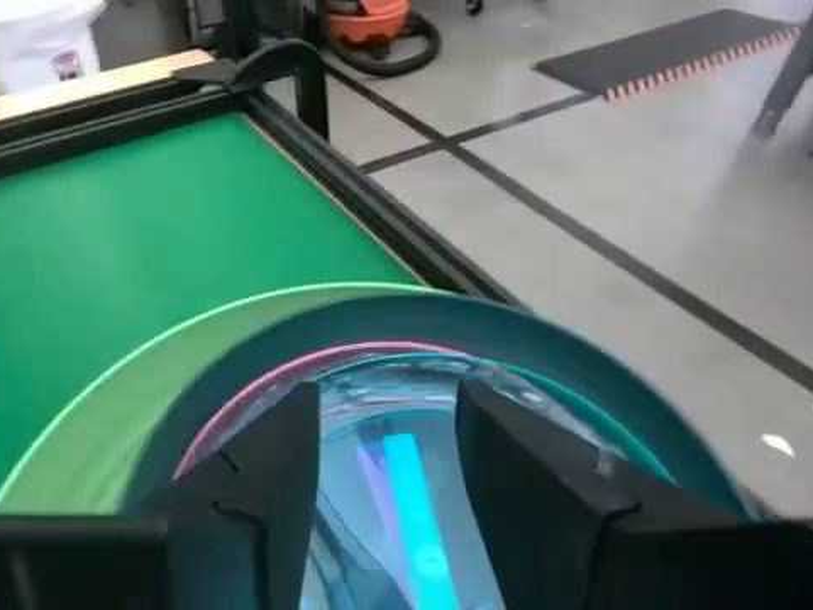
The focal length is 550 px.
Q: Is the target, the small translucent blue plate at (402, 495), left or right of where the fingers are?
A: Right, no doubt.
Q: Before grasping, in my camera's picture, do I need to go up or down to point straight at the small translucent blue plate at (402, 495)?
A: I'd say down.
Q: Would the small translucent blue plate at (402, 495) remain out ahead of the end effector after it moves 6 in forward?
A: nope
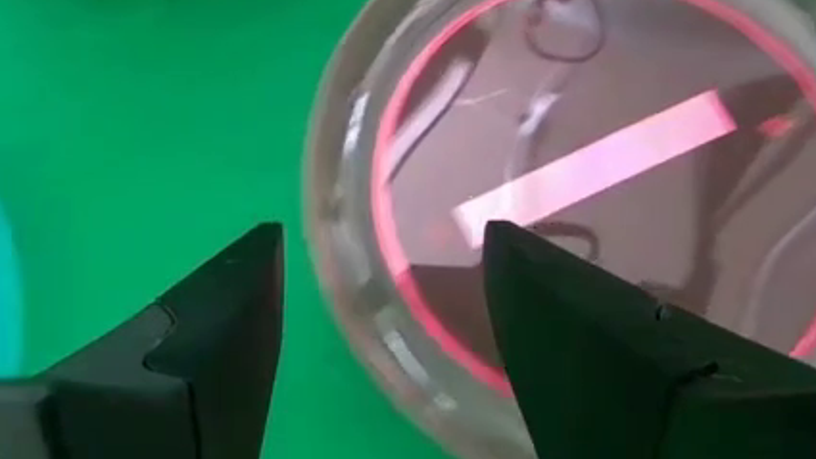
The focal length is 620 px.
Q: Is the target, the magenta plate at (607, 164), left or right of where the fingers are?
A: Right, no doubt.
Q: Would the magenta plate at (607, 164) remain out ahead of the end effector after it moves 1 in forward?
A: yep
